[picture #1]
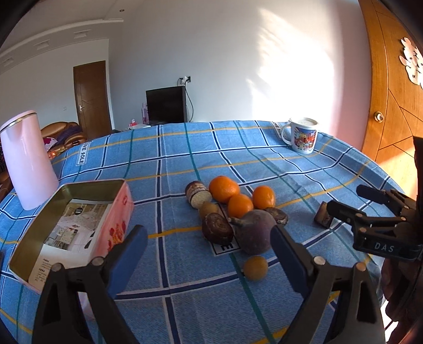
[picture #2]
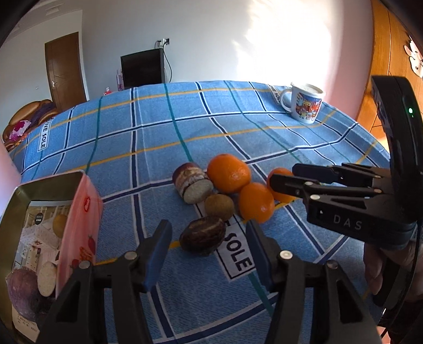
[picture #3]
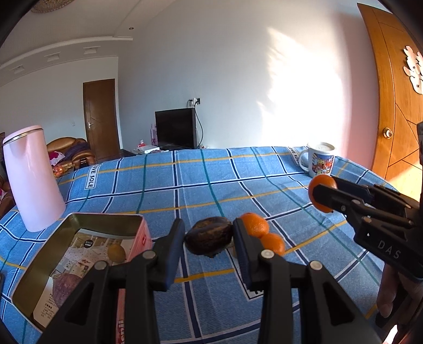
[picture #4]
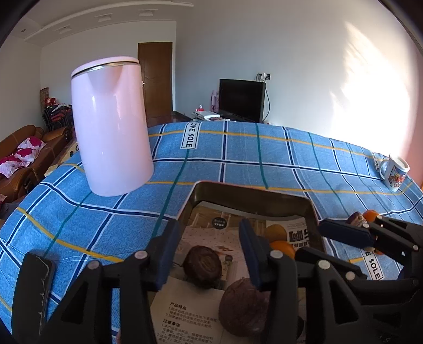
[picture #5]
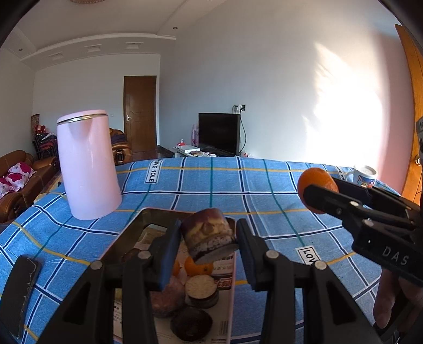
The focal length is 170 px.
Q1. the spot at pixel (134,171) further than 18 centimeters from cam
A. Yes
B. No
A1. A

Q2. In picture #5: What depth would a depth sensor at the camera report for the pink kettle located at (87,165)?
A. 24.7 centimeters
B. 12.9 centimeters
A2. A

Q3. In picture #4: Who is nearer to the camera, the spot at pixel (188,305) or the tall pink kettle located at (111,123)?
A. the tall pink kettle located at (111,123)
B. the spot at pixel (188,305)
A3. B

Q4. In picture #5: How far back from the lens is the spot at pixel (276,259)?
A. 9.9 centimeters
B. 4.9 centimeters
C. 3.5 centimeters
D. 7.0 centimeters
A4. D

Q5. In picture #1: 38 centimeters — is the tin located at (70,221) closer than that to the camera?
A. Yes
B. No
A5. A

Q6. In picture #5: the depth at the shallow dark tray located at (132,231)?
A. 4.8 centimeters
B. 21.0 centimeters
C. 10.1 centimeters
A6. B

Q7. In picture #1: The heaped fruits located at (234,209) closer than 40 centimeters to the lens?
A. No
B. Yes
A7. B

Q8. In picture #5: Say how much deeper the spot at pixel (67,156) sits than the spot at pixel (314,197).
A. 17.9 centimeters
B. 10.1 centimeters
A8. B

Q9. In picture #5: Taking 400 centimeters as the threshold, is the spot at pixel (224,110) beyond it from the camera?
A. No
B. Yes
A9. A

